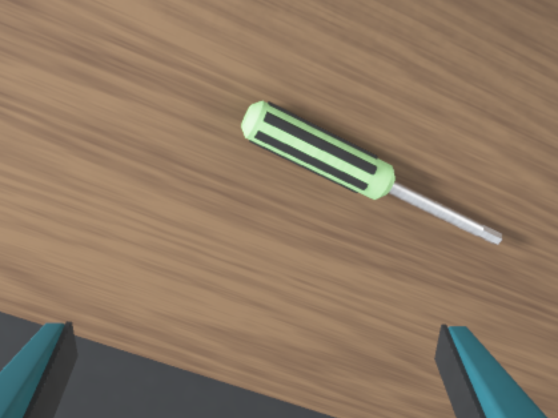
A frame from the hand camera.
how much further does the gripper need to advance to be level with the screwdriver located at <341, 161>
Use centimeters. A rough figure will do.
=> roughly 11 cm
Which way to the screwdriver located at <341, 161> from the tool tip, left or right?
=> right
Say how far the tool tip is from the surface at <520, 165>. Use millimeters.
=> roughly 167 mm
